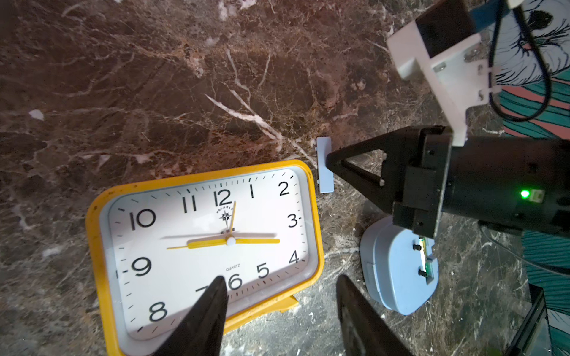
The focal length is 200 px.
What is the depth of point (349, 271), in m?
0.24
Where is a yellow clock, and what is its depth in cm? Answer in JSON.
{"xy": [210, 247], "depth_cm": 14.1}
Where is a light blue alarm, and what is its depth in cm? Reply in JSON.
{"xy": [397, 271], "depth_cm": 21.4}
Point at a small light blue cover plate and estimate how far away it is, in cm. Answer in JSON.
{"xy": [322, 168], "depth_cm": 22.4}
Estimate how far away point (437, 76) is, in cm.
12.7
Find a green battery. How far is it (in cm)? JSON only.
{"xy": [424, 259], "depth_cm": 23.7}
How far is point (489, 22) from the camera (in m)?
0.12
